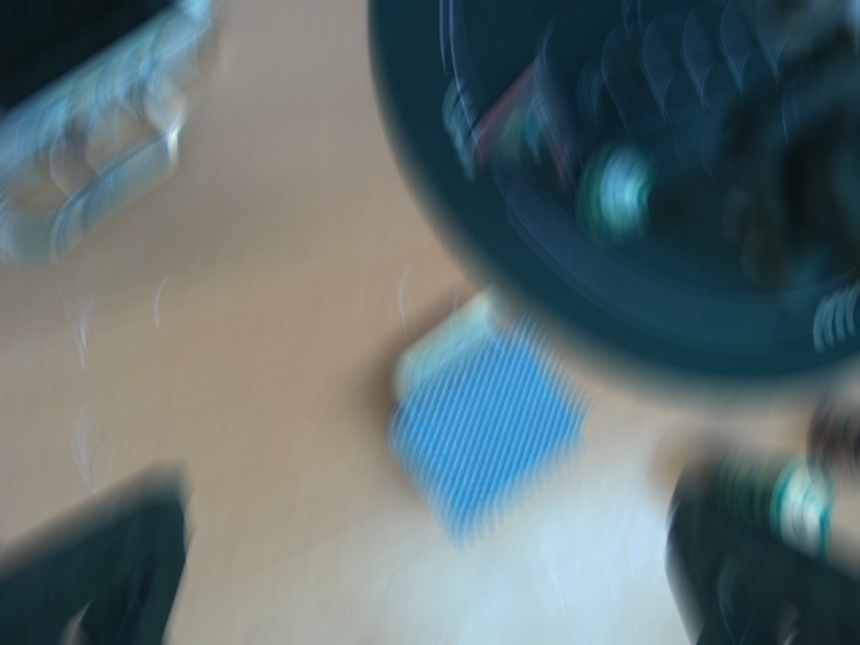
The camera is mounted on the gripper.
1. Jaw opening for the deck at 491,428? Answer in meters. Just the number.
0.084
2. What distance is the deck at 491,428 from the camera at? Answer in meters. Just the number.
0.260
